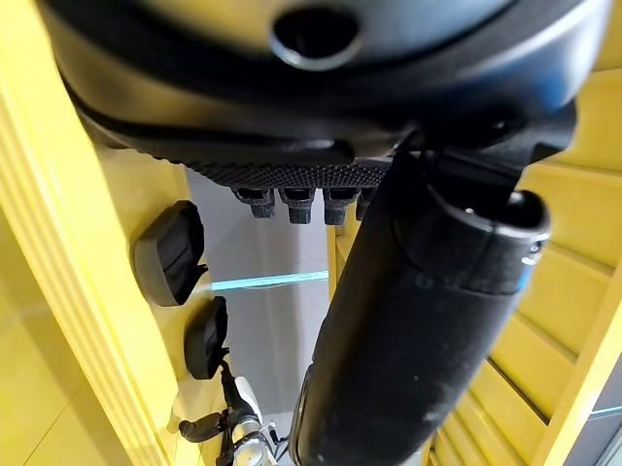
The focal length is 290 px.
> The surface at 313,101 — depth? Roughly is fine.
2 inches.
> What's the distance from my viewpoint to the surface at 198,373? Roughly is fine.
23 inches.
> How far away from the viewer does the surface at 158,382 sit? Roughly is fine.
19 inches.
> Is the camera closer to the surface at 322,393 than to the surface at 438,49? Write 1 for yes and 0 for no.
0
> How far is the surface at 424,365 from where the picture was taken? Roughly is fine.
3 inches.
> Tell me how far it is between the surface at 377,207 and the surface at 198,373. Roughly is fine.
26 inches.
